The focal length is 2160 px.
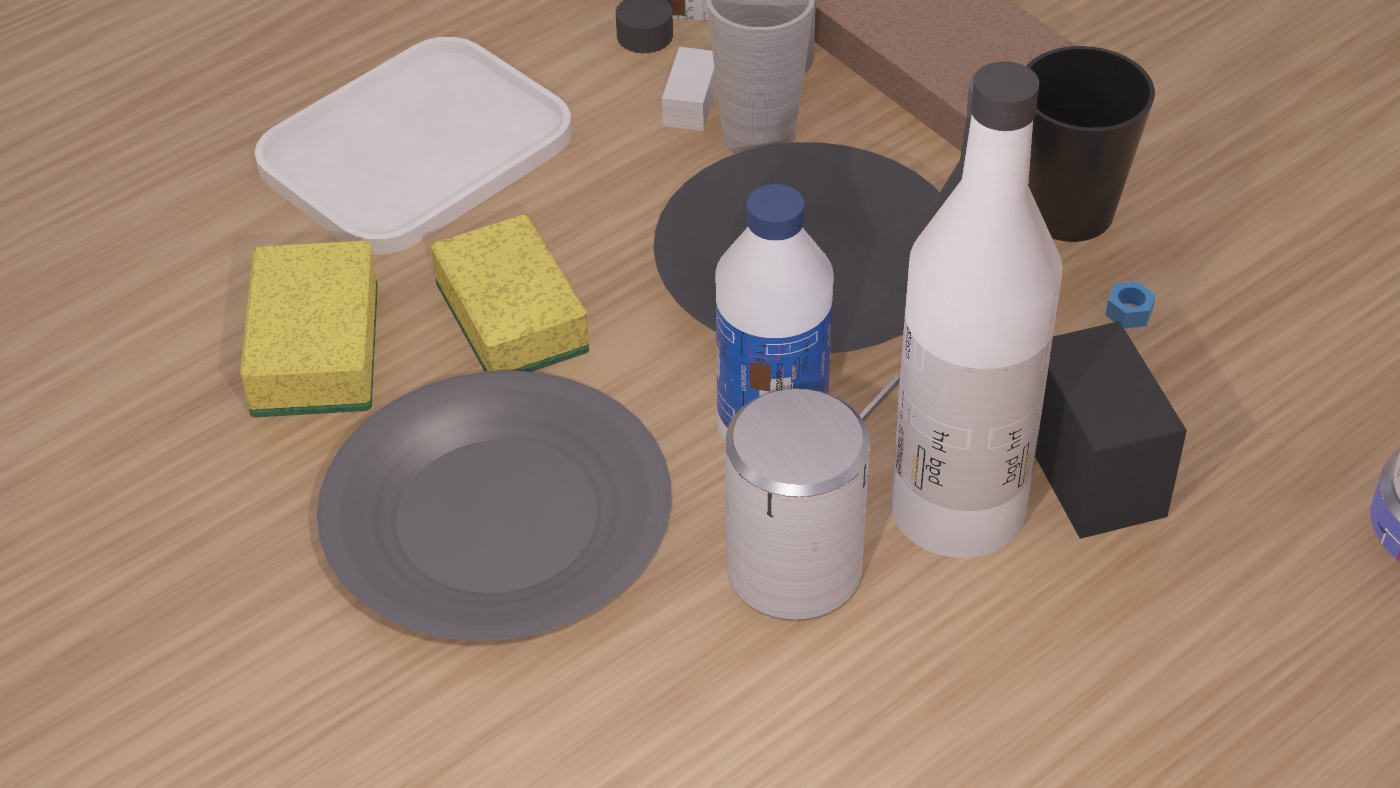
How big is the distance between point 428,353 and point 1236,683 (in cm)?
50.7

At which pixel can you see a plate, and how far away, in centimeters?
[494, 505], 121.4 centimeters

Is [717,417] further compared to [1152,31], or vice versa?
[1152,31]

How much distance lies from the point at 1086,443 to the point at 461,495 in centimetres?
34.8

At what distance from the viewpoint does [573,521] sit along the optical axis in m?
1.205

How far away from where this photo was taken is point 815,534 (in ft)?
3.625

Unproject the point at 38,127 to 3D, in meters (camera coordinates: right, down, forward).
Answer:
(-0.444, -0.179, 1.452)

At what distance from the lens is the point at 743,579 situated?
115.1 centimetres

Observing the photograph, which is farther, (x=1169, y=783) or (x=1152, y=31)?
(x=1152, y=31)

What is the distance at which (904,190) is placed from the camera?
4.497 feet

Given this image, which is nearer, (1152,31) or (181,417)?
(181,417)

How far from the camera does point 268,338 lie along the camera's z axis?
125.9cm

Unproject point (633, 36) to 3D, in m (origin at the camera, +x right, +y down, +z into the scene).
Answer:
(-0.046, -0.246, 1.489)

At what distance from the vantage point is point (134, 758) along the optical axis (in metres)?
1.106

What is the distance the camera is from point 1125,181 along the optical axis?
1.342 m

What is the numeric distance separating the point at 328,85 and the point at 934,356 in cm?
57.3

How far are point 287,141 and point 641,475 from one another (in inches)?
15.31

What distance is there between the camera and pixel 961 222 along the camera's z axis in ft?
3.416
